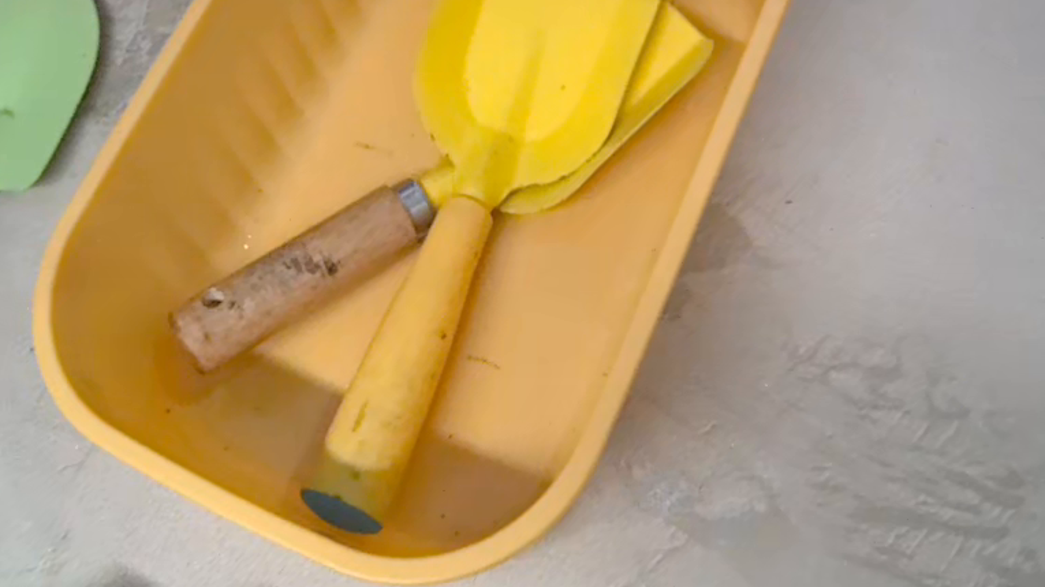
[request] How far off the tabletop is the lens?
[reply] 11.1 inches.
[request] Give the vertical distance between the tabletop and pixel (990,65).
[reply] 0.0 inches.
